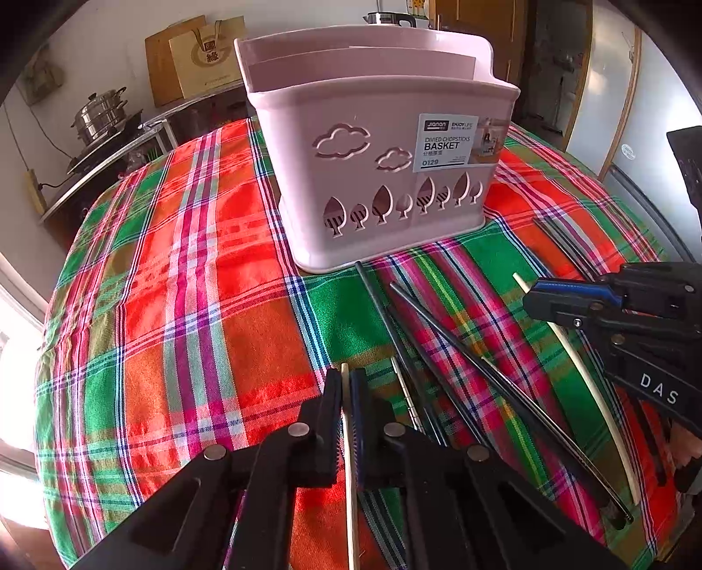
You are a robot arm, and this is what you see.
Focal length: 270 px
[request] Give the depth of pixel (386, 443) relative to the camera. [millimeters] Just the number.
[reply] 76
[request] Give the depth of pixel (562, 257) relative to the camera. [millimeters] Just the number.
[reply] 159
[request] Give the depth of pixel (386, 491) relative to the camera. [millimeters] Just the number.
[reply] 98
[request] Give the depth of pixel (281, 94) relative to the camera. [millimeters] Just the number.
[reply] 75
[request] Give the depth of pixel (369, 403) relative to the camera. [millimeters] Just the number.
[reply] 96
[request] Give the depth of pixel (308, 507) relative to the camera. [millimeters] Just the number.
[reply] 95
